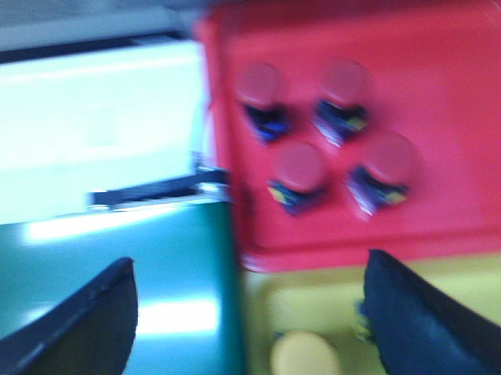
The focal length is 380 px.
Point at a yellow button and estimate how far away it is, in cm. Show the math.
Location: (300, 353)
Edge pixels: (271, 353), (336, 353)
Size in pixels = 336 - 271 = 65 px
Physical size: about 4.0 cm
Distance from the camera = focal length * physical size / size in pixels = 380 * 4.0 / 65 = 23.4 cm
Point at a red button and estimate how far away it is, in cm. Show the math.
Location: (300, 167)
Edge pixels: (275, 158), (324, 175)
Size in pixels = sqrt((324 - 275)^2 + (175 - 158)^2) = 52 px
Physical size: about 3.6 cm
Distance from the camera = focal length * physical size / size in pixels = 380 * 3.6 / 52 = 26.3 cm
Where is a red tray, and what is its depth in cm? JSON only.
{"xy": [430, 54], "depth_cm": 38.1}
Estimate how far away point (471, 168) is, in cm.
34.2
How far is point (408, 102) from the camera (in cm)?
36.7
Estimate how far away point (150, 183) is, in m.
0.30
